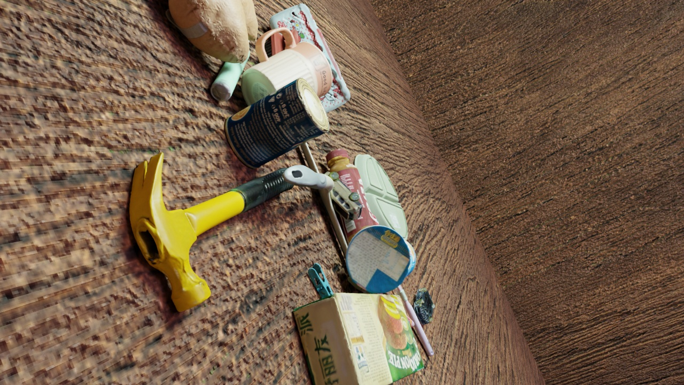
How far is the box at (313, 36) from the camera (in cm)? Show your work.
Edge pixels: (279, 11), (333, 110)
Physical size across the line of sight ~ 20.8 cm
Size in pixels = sqrt((333 - 279)**2 + (110 - 11)**2) = 113 px
Focal length ~ 490 px
Depth = focal length * physical size / size in pixels = 490 * 20.8 / 113 = 90.2 cm
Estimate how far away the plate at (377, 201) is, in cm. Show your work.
Edge pixels: (373, 157), (403, 238)
Physical size across the line of sight ~ 19.4 cm
Size in pixels = sqrt((403 - 373)**2 + (238 - 157)**2) = 86 px
Depth = focal length * physical size / size in pixels = 490 * 19.4 / 86 = 110.5 cm
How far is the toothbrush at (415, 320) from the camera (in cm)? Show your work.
Edge pixels: (398, 285), (431, 356)
Physical size across the line of sight ~ 15.0 cm
Size in pixels = sqrt((431 - 398)**2 + (356 - 285)**2) = 78 px
Depth = focal length * physical size / size in pixels = 490 * 15.0 / 78 = 94.2 cm
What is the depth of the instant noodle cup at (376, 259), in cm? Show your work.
Edge pixels: (345, 259), (415, 259)
Physical size across the line of sight ~ 10.8 cm
Size in pixels = 415 - 345 = 70 px
Depth = focal length * physical size / size in pixels = 490 * 10.8 / 70 = 75.6 cm
